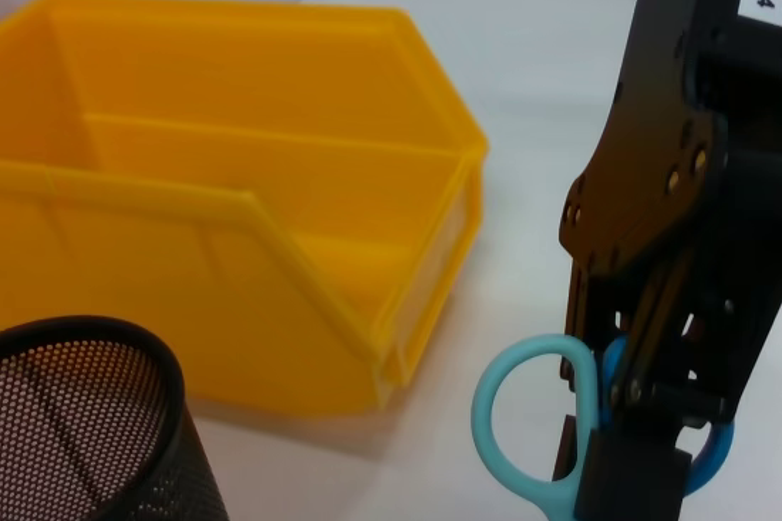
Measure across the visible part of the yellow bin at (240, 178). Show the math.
Actual size ≈ 17.2 cm
Edge pixels: (206, 398), (224, 3)
Size in pixels = √((224 − 206)² + (398 − 3)²) = 395 px
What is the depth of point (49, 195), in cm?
29.4
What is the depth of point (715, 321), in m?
0.16
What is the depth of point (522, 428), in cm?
33.4
